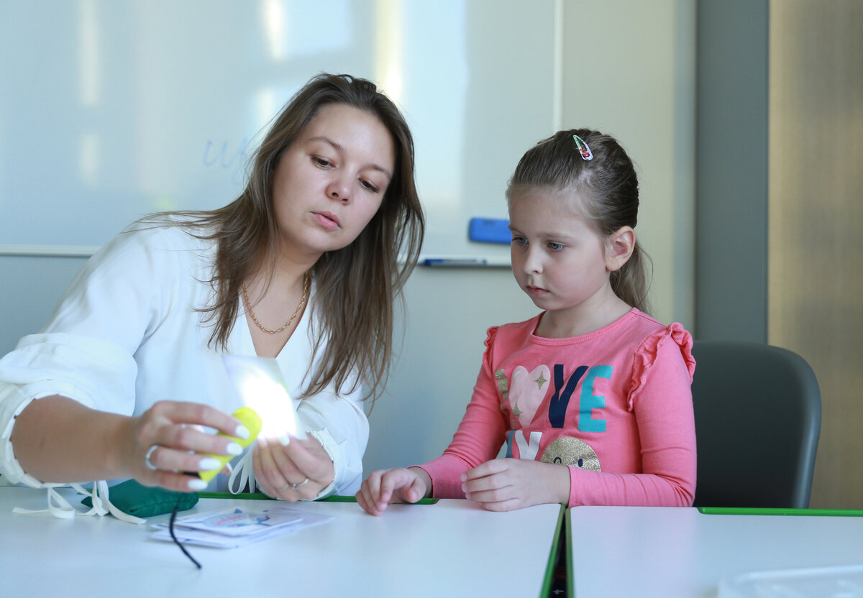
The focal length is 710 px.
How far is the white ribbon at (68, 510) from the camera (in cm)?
77.8
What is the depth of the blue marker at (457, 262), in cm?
190.5
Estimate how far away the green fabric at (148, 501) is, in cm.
77.2
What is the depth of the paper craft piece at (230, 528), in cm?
71.3
